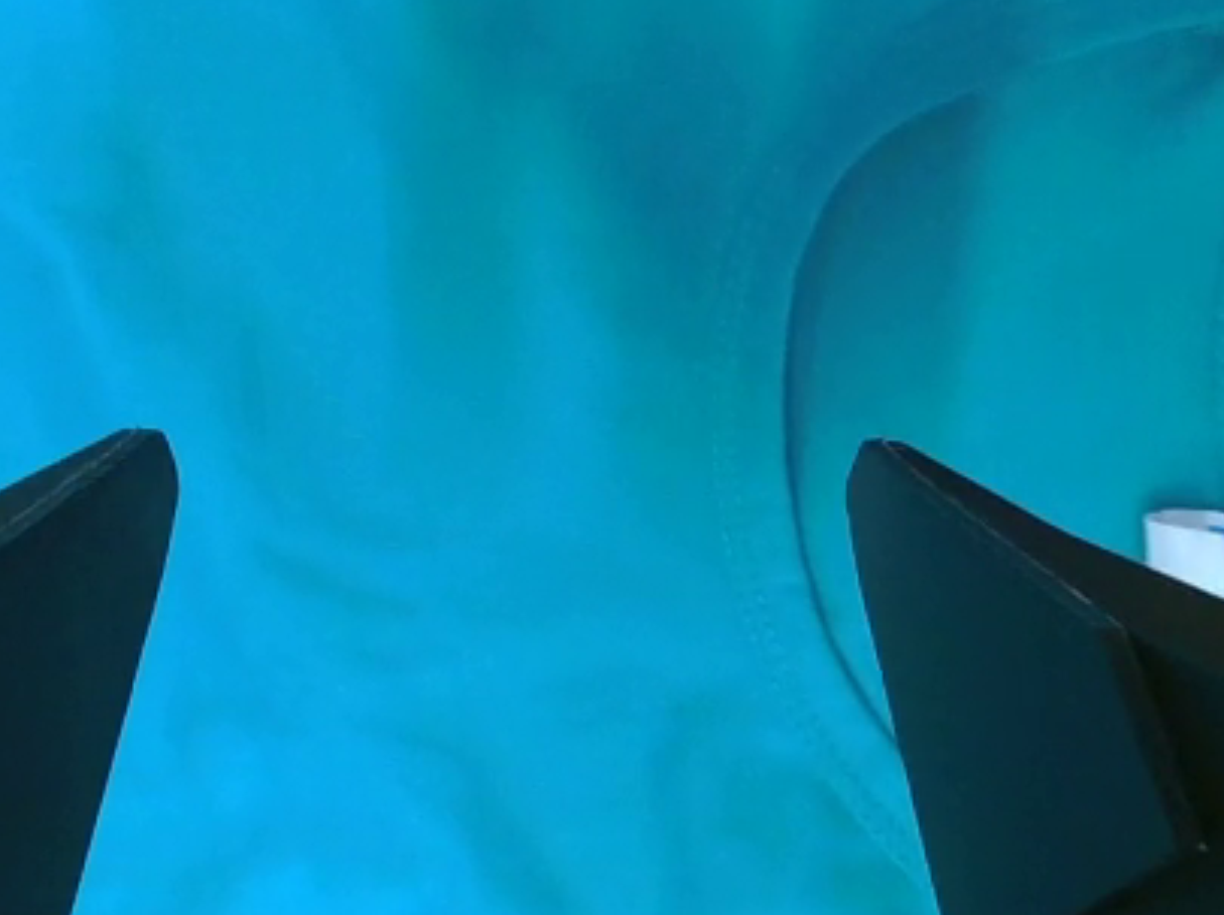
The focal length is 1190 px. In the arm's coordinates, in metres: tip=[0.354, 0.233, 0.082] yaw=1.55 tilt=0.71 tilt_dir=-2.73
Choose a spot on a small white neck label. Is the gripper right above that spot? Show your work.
Small white neck label: at (1189, 542)
Going straight down, the gripper lands at: (630, 355)
Error right in the picture ≈ 0.092 m
Error up in the picture ≈ -0.023 m
Picture right, in the arm's axes = (cos(yaw), sin(yaw)) = (cos(1.55), sin(1.55)) = (0.021, 1.000)
Picture up, in the arm's axes = (-sin(yaw), cos(yaw)) = (-1.000, 0.021)
Move = error right × picture right + error up × picture up = 0.092 × (0.021, 1.000) + (-0.023) × (-1.000, 0.021) = (0.025, 0.092) m
New position = tip + move = (0.354, 0.233) + (0.025, 0.092) = (0.379, 0.325) m
Distance to move = √(0.025² + 0.092²) = 0.095 m
Lined up (within 0.02 m)? 0.095 ≥ 0.02, so no
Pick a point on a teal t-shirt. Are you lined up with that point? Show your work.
Teal t-shirt: at (530, 77)
Going straight down, the gripper lands at: (630, 355)
Error right in the picture ≈ -0.018 m
Error up in the picture ≈ 0.047 m
Picture right, in the arm's axes = (cos(yaw), sin(yaw)) = (cos(1.55), sin(1.55)) = (0.021, 1.000)
Picture up, in the arm's axes = (-sin(yaw), cos(yaw)) = (-1.000, 0.021)
Move = error right × picture right + error up × picture up = -0.018 × (0.021, 1.000) + 0.047 × (-1.000, 0.021) = (-0.047, -0.017) m
New position = tip + move = (0.354, 0.233) + (-0.047, -0.017) = (0.307, 0.216) m
Distance to move = √((-0.047)² + (-0.017)²) = 0.050 m
Lined up (within 0.02 m)? 0.050 ≥ 0.02, so no
